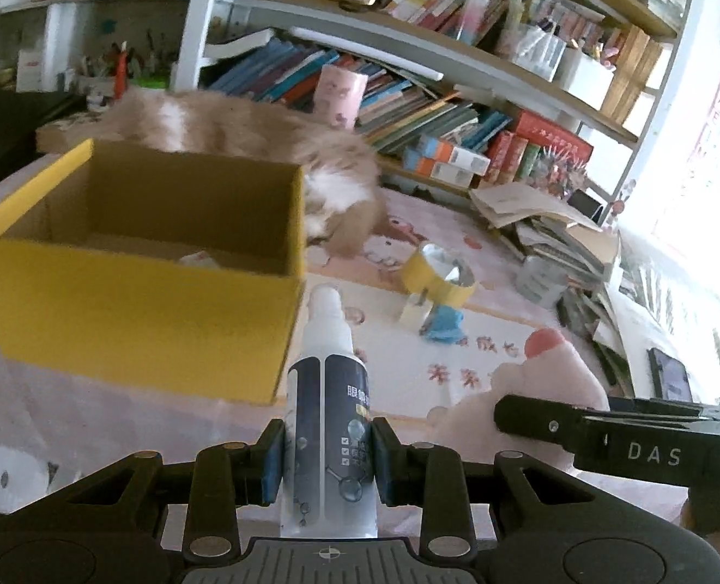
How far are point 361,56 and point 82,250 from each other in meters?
0.706

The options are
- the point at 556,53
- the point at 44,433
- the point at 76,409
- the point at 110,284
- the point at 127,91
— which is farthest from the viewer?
the point at 556,53

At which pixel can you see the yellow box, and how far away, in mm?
(139, 306), 220 mm

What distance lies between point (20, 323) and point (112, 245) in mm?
190

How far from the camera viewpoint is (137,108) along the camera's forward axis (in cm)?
44.3

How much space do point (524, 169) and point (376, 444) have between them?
858mm

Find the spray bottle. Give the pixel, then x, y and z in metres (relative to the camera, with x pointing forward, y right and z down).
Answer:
(327, 415), at (0.127, -0.010, 0.040)

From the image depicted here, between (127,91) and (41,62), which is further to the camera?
(41,62)

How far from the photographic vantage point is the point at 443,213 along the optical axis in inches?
29.93

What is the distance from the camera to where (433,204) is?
77.8 centimetres

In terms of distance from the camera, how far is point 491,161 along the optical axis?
82.2cm

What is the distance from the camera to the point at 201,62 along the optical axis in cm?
64.6

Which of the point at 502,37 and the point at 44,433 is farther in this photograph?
the point at 502,37

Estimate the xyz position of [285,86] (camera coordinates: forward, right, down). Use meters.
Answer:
(0.738, -0.143, -0.420)

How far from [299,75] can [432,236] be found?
42.3 centimetres

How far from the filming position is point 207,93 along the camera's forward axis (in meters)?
0.549

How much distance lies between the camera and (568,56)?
0.617 meters

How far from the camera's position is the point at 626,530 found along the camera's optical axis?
5.2cm

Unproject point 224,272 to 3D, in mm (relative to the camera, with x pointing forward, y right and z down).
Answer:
(215, -74, -12)
